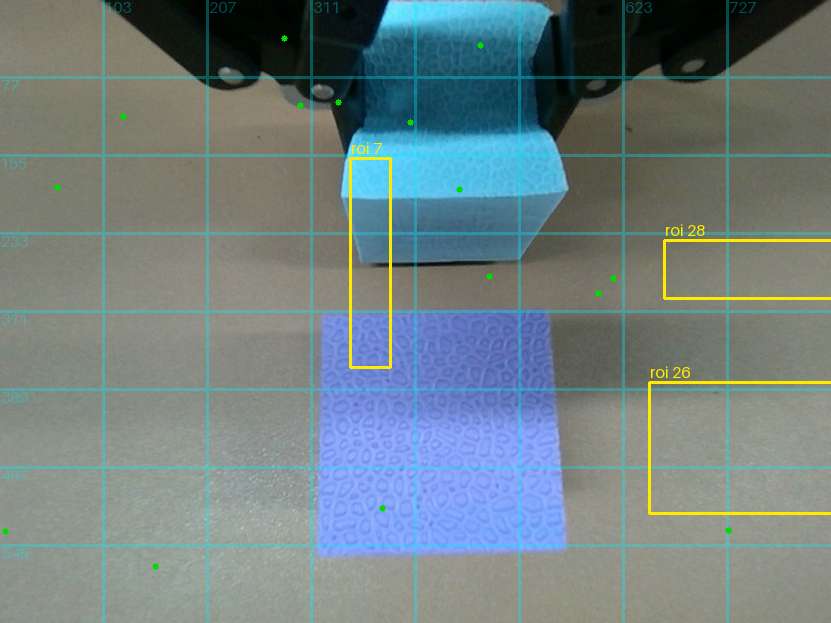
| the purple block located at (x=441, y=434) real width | 2.5 inches. |
